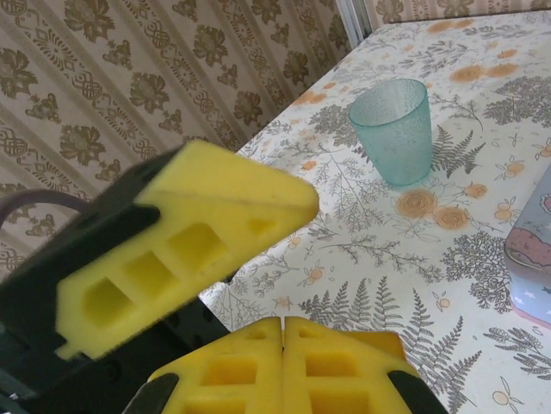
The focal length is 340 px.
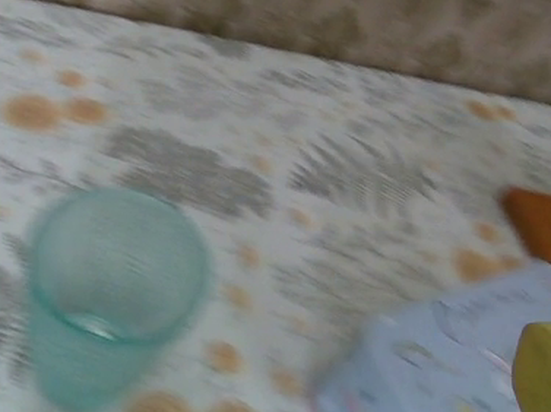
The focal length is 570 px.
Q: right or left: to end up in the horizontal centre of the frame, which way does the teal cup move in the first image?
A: left
